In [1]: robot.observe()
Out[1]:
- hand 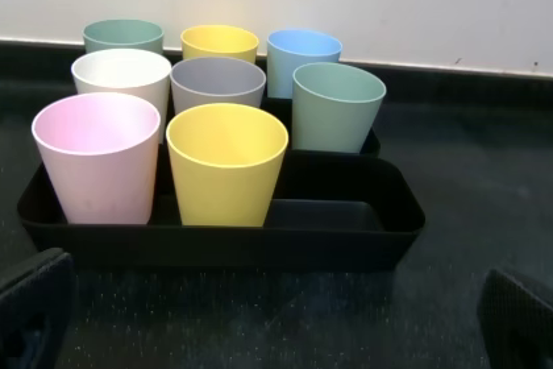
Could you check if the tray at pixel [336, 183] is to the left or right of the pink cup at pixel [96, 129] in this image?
right

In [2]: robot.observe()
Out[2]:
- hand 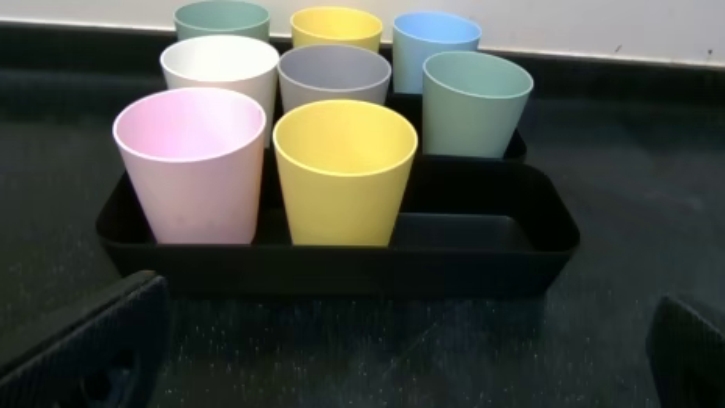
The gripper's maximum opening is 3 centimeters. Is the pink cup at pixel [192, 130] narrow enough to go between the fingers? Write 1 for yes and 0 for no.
0

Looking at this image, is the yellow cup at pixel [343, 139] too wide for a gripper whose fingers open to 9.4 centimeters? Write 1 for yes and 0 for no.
0

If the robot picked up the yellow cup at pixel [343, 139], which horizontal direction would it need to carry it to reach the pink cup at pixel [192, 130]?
left

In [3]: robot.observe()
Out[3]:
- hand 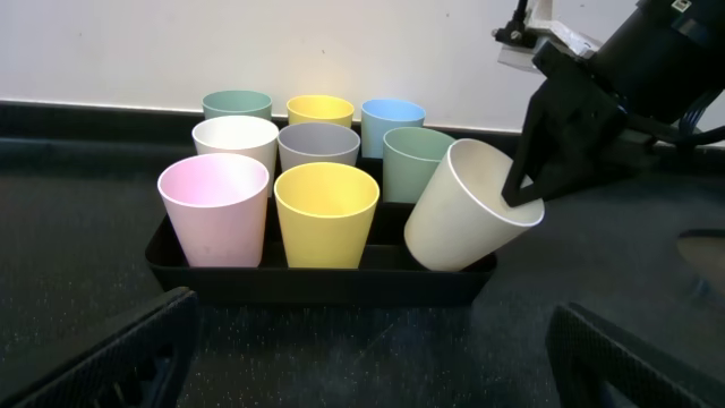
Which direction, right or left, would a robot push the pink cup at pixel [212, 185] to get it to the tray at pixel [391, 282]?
right

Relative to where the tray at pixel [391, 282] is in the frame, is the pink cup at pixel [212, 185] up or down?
up

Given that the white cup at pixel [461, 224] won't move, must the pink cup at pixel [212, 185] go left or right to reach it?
right

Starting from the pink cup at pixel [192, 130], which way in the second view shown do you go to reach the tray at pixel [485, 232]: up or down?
down

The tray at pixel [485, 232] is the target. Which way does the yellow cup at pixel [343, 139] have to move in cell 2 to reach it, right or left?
right

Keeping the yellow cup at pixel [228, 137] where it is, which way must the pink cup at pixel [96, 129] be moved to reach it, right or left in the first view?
right

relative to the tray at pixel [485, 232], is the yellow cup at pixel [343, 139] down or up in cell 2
up

